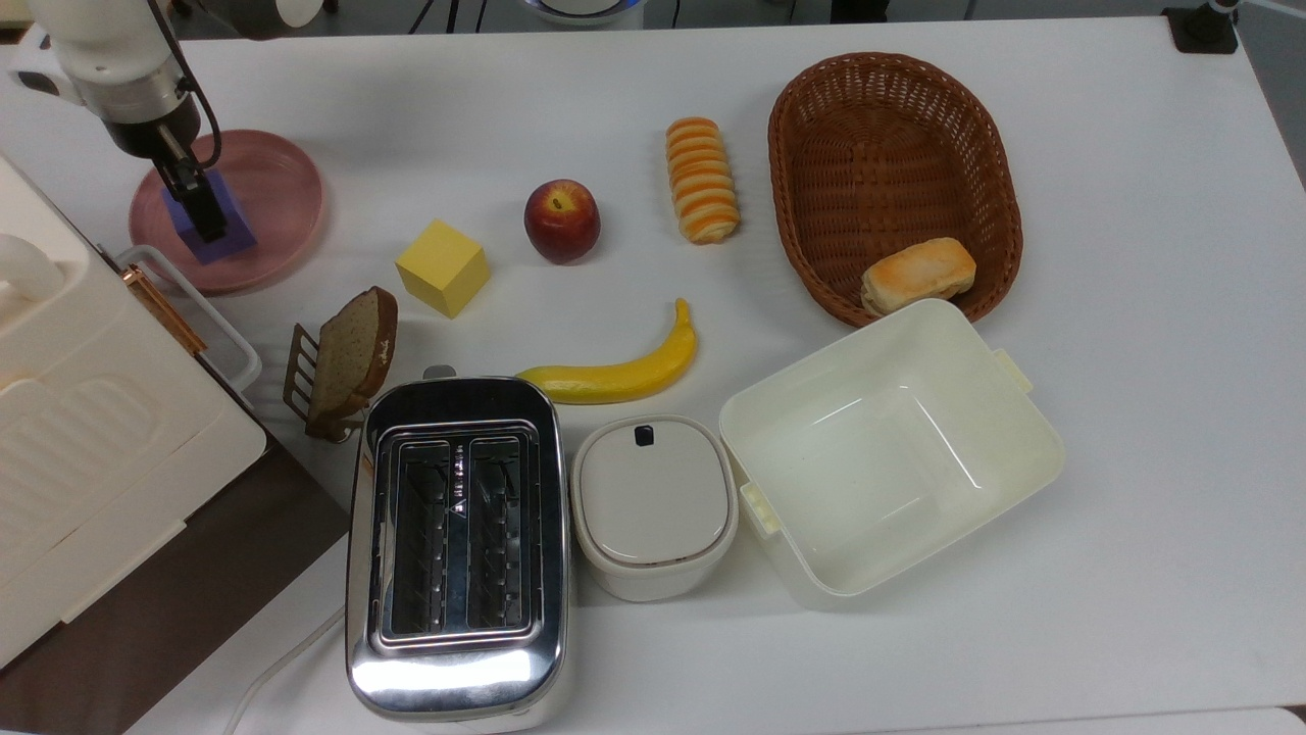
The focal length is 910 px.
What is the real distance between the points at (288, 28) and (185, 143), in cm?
16.5
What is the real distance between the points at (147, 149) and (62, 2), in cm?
16.3
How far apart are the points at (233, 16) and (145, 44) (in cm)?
7.1
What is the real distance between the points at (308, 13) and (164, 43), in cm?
11.4
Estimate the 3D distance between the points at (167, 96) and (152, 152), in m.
0.067
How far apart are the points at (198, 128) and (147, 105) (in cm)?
7.4
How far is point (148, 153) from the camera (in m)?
0.778
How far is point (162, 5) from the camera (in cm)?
71.7
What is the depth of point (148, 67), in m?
0.701
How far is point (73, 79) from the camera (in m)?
0.696
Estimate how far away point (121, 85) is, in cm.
69.8
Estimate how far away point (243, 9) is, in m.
0.672
